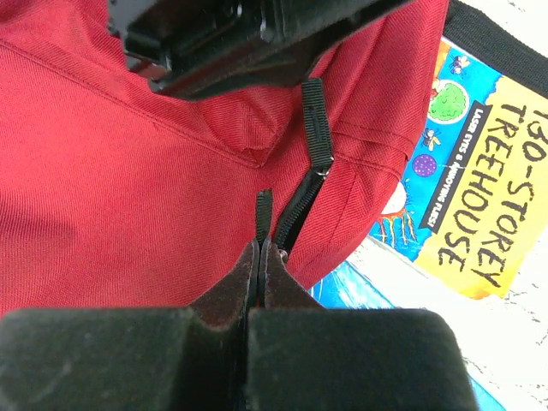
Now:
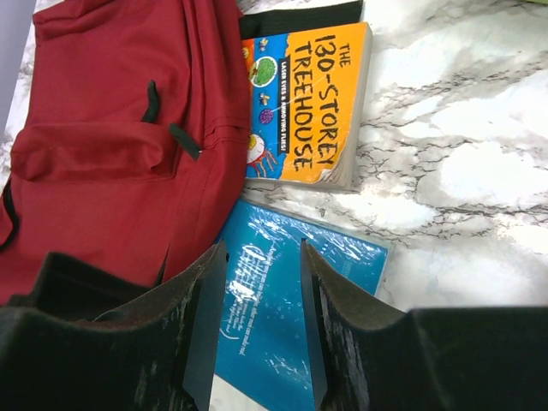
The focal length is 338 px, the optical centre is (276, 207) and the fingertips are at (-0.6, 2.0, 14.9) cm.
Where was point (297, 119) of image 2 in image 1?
[465, 197]
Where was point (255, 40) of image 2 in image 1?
[452, 49]
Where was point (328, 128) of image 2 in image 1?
[502, 233]
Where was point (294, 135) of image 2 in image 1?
[452, 215]
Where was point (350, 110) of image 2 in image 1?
[541, 230]
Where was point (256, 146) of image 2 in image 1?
[392, 197]
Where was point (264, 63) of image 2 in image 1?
[451, 92]
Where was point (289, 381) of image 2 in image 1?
out of view
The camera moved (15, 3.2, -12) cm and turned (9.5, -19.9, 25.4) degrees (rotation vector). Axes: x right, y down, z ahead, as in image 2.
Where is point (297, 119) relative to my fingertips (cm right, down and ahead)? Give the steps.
In image 1: (465, 197)
Lens distortion: small
Without the rotation = (465, 197) rotated by (-9.5, 19.9, -25.4) degrees = (637, 122)
Disparity in x = 637 - 297 = 340 px
Pixels from centre = 637 - 276 = 361 px
Depth = (focal length * move right - pixels from centre * move ahead) / disparity = (338 * 15 - 361 * (-12)) / 340 = (5070 - (-4332)) / 340 = 9402 / 340 = 27.7 cm
Right of the camera = (x - centre x) * depth / focal length = (297 - 276) * 27.7 / 338 = 1.7 cm
Down from the camera = (y - centre y) * depth / focal length = (119 - 207) * 27.7 / 338 = -7.2 cm
Offset = (right, down, depth) - fingertips = (1.7, -7.2, 27.7) - (-0.6, 2.0, 14.9) = (2.3, -9.2, 12.8) cm
Between the fingers? no
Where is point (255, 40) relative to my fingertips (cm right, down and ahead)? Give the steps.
In image 1: (452, 49)
Lens distortion: small
Without the rotation = (452, 49) rotated by (-9.5, 19.9, -25.4) degrees = (514, -10)
Disparity in x = 514 - 255 = 259 px
Pixels from centre = 514 - 276 = 238 px
Depth = (focal length * move right - pixels from centre * move ahead) / disparity = (338 * 15 - 238 * (-12)) / 259 = (5070 - (-2856)) / 259 = 7926 / 259 = 30.6 cm
Right of the camera = (x - centre x) * depth / focal length = (255 - 276) * 30.6 / 338 = -1.9 cm
Down from the camera = (y - centre y) * depth / focal length = (40 - 207) * 30.6 / 338 = -15.1 cm
Offset = (right, down, depth) - fingertips = (-1.9, -15.1, 30.6) - (-0.6, 2.0, 14.9) = (-1.3, -17.1, 15.7) cm
Between the fingers? no
